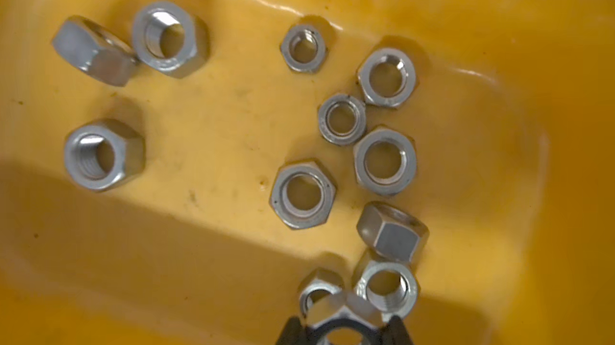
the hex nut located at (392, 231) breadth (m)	0.025
